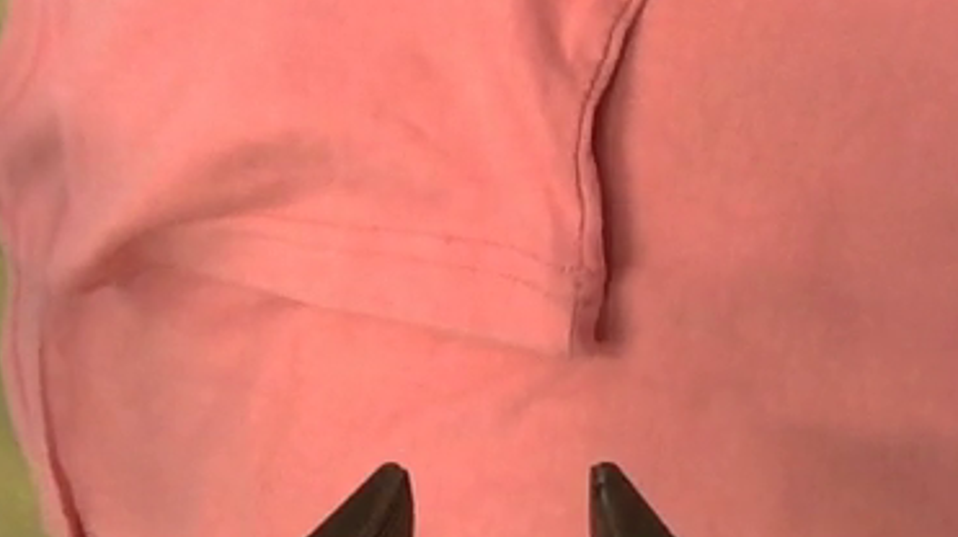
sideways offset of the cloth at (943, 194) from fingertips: right 79mm
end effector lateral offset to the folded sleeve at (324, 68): left 48mm
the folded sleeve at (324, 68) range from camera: 261mm
